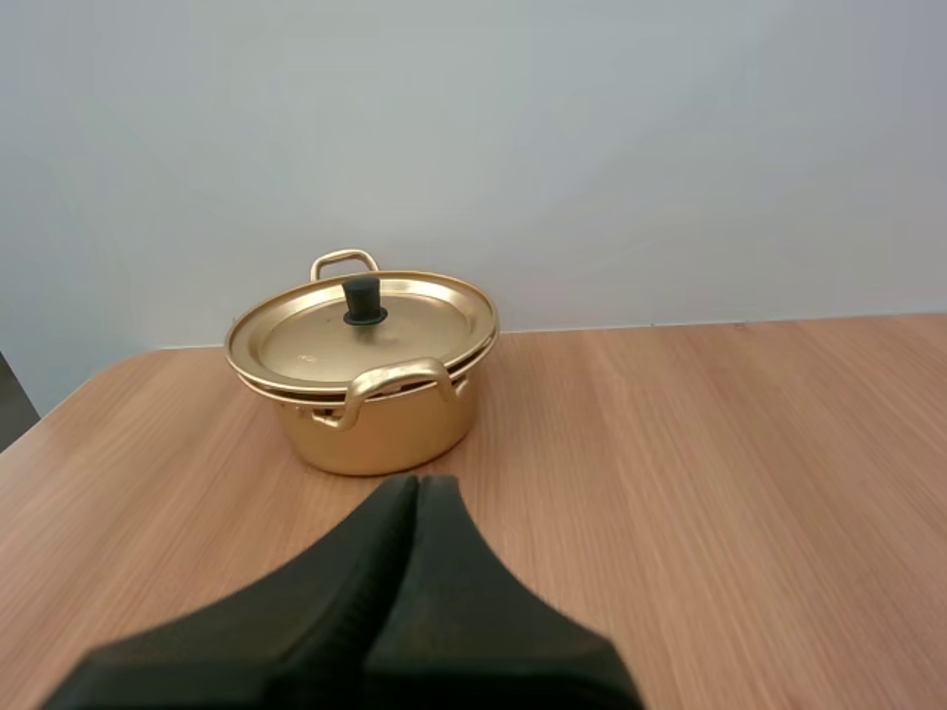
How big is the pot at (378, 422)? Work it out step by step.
True size ≈ 15.9 cm
Edges: (285, 429), (473, 285)
Size in the image = sqrt((473 - 285)^2 + (429 - 285)^2) = 237 px
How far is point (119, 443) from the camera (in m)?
0.400
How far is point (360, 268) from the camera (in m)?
0.474
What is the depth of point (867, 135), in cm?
42.0
